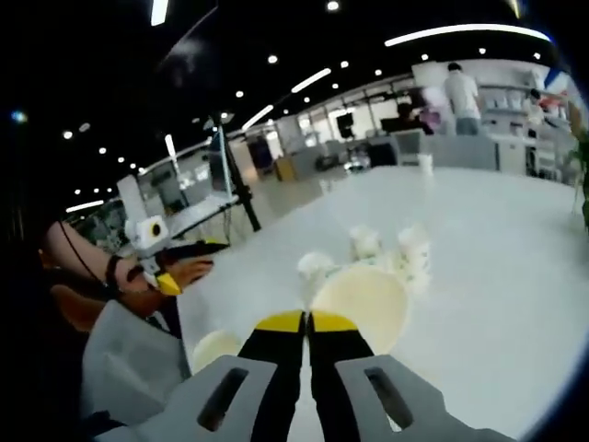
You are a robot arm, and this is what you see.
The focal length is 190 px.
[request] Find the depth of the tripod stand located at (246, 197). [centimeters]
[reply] 79.5 centimetres
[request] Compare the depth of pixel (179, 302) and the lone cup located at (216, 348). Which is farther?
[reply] pixel (179, 302)
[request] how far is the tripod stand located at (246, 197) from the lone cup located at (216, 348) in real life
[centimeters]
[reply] 67.9 centimetres
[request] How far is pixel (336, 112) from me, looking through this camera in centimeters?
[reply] 495.6 centimetres
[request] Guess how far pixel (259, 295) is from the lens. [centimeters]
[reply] 37.8 centimetres
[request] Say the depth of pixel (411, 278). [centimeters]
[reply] 26.0 centimetres
